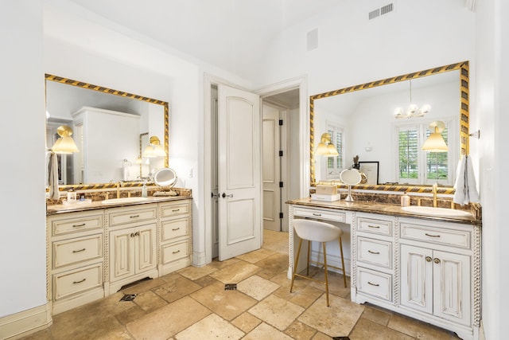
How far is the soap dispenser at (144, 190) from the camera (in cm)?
316.8
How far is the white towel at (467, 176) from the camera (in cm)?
185.6
